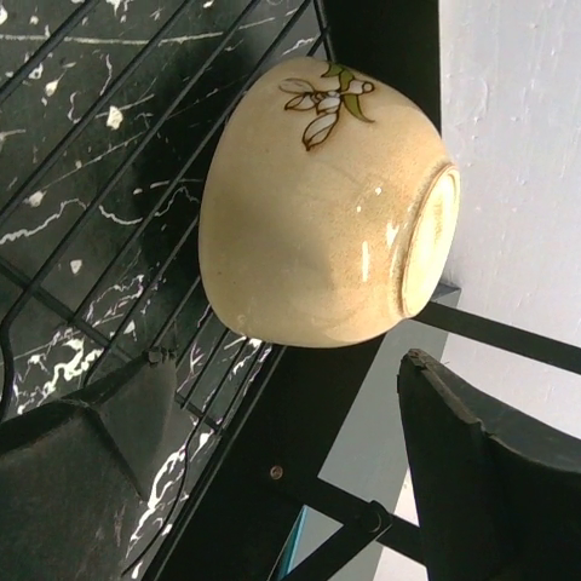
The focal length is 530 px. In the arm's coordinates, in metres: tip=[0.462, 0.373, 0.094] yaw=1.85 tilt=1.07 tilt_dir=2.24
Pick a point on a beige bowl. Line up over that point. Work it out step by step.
Beige bowl: pixel (329, 212)
Spot straight below the gripper: (100, 291)
Error right in the image: about 0.040 m
Error up in the image: about 0.029 m
Image right, in the arm's axes = (cos(yaw), sin(yaw)) = (cos(1.85), sin(1.85)) = (-0.276, 0.961)
Image up, in the arm's axes = (-sin(yaw), cos(yaw)) = (-0.961, -0.276)
Move = error right * image right + error up * image up = 0.040 * (-0.276, 0.961) + 0.029 * (-0.961, -0.276) = (-0.039, 0.030) m
Goal = tip + move = (0.462, 0.373) + (-0.039, 0.030) = (0.423, 0.403) m
Distance to move = sqrt((-0.039)^2 + 0.030^2) = 0.049 m
Lined up before moving (within 0.02 m)? 0.049 >= 0.02, so no
